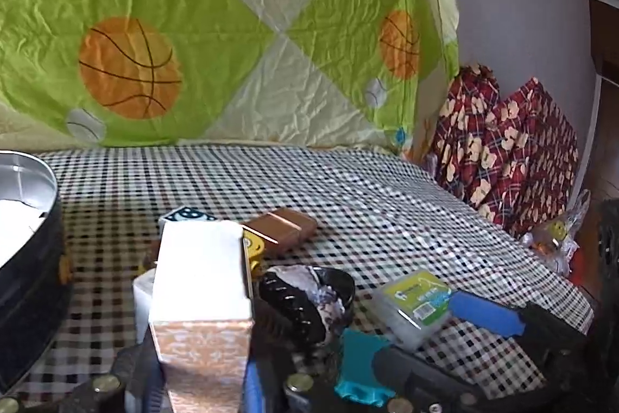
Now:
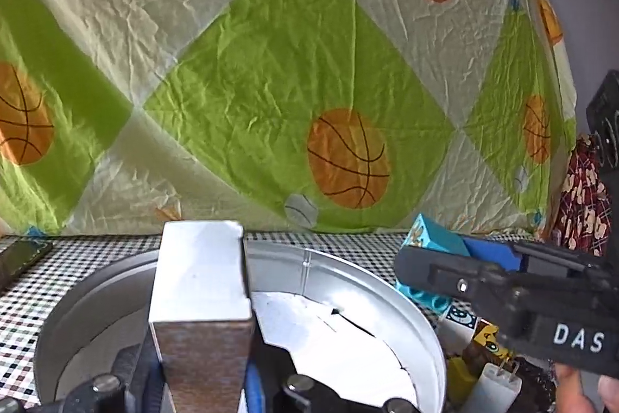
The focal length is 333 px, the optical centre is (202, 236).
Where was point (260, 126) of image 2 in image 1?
[29, 46]
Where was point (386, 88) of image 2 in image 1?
out of view
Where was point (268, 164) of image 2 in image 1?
[41, 82]
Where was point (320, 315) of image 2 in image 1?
[27, 221]
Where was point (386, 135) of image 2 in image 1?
[174, 39]
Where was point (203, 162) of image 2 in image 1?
out of view
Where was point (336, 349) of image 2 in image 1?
hidden
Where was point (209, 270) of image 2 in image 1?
moved
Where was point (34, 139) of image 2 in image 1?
out of view
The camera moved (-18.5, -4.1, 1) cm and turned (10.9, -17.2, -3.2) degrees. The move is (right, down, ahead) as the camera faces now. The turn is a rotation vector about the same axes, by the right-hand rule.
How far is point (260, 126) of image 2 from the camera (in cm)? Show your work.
Same point in image 1: (29, 46)
Lens distortion: too large to triangulate
Estimated depth ≈ 44.8 cm
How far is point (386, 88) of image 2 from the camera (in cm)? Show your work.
Same point in image 1: out of view, so can't triangulate
Estimated depth ≈ 42.6 cm
